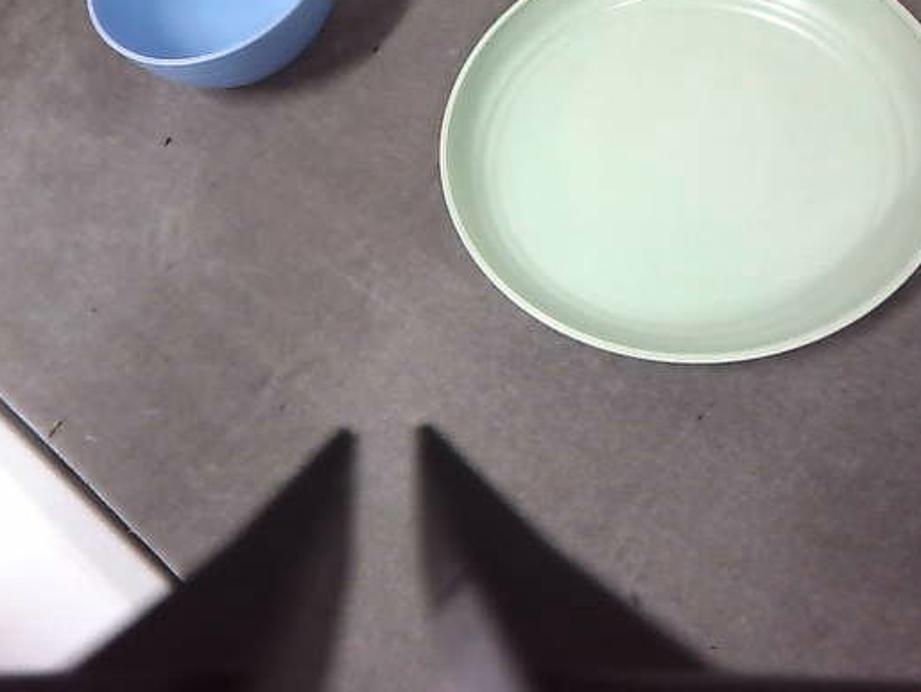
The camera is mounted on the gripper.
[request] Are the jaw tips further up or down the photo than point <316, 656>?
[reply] Up
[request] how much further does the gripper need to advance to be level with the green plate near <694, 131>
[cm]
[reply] Around 24.6cm
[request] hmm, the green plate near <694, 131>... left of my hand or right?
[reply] Right
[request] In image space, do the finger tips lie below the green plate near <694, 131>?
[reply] Yes
